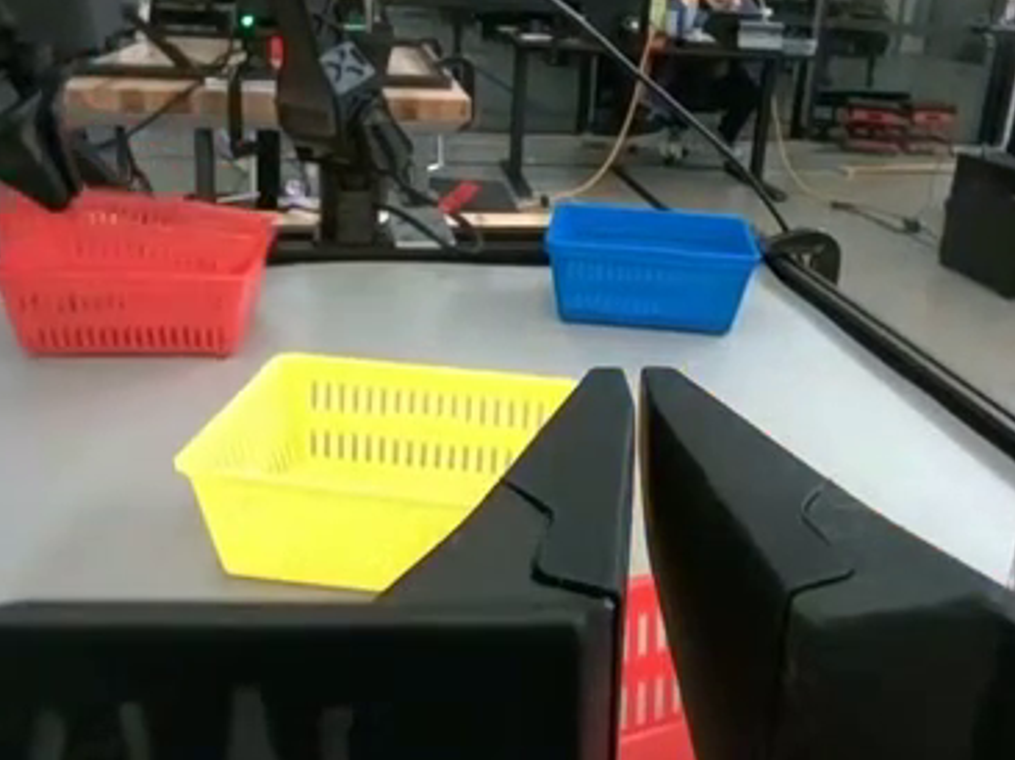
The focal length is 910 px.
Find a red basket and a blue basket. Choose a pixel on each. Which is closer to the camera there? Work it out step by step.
Red basket: pixel (131, 270), depth ≈ 52.8 cm
Blue basket: pixel (655, 267), depth ≈ 62.4 cm
Comparison: 52.8 < 62.4
Closer to the camera: red basket
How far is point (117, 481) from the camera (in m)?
0.425
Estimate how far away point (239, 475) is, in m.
0.340
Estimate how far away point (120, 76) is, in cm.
163.7
